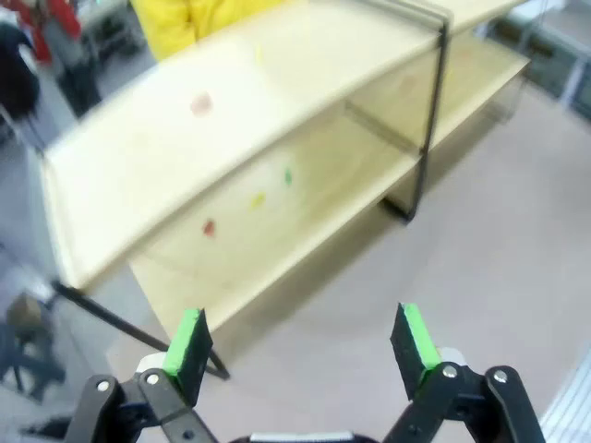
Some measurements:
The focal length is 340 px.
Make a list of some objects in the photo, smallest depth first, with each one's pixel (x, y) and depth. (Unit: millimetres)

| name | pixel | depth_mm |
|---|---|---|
| wooden shelf | [149, 152] | 250 |
| wooden shelf | [246, 233] | 422 |
| yellow gummy candy | [259, 198] | 447 |
| wooden shelf | [476, 69] | 522 |

